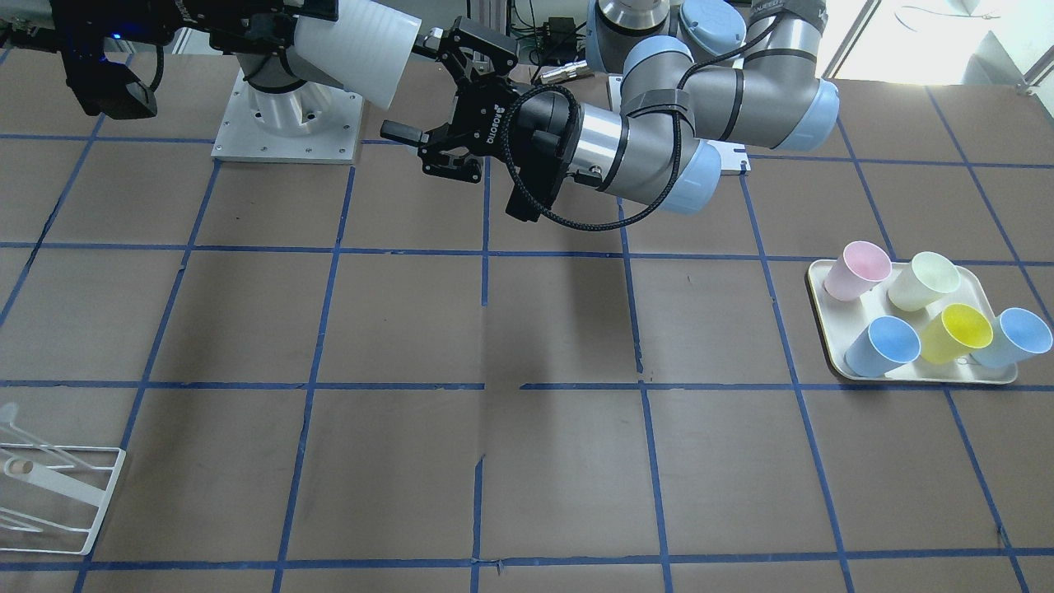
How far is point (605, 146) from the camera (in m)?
0.529
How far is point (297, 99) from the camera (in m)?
1.027
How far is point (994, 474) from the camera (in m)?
0.821
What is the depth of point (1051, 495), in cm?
80.5
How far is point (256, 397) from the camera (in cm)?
82.7
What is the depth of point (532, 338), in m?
0.895
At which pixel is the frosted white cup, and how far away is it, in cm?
(365, 51), 44.8 cm
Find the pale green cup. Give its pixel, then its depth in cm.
(930, 276), 93.3 cm
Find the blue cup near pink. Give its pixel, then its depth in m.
(888, 342), 0.876 m
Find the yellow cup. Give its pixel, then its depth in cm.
(959, 329), 88.5 cm
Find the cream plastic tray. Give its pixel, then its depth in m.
(869, 338), 0.843 m
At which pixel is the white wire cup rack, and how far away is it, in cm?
(48, 480), 64.8 cm
